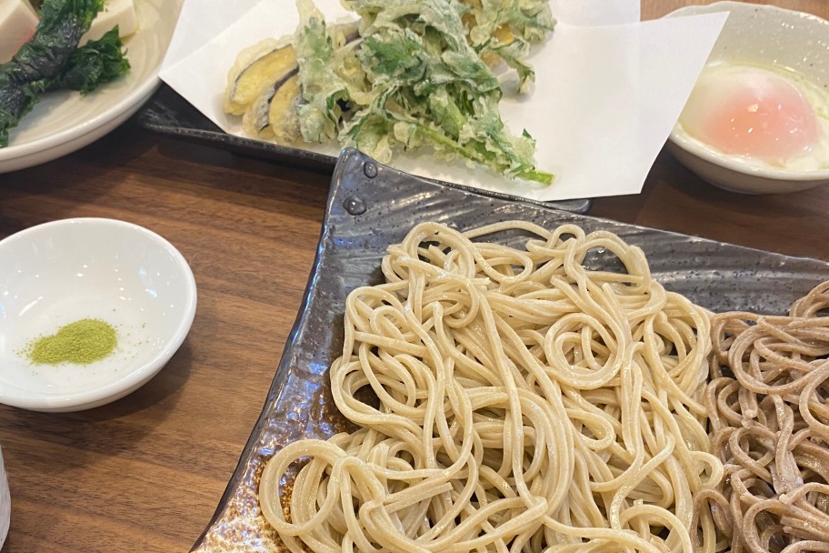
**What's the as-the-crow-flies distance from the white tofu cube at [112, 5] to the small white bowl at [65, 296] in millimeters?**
about 159 mm

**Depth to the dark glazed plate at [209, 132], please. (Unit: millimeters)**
about 500 mm

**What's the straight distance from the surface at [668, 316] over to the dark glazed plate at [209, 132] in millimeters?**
about 209 mm

